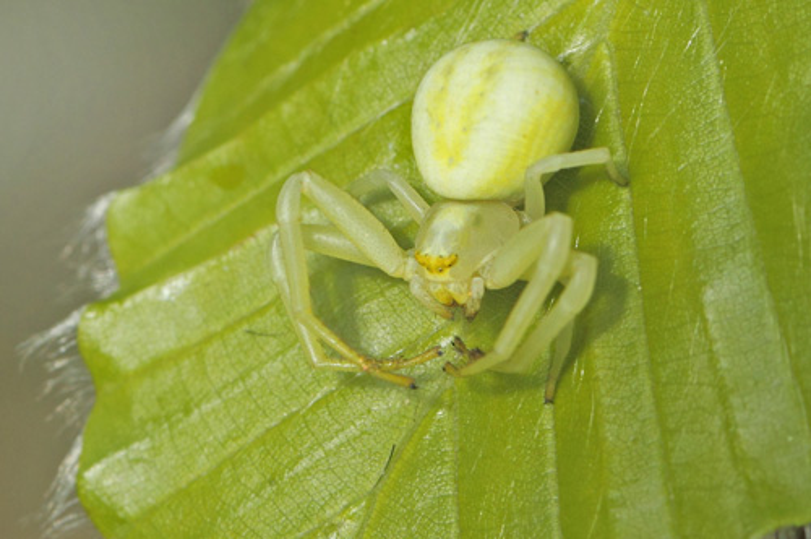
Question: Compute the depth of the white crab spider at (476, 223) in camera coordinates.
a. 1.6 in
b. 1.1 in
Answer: a

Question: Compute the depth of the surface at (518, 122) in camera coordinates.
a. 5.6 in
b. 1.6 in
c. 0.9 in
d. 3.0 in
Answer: b

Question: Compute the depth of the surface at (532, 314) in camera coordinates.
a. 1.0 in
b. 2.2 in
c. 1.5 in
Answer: c

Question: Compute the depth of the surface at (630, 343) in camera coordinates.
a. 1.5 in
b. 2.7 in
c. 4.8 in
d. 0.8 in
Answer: a

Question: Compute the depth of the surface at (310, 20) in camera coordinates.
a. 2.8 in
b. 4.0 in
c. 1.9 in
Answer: c

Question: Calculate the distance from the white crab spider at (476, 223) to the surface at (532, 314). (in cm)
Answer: 0.4 cm.

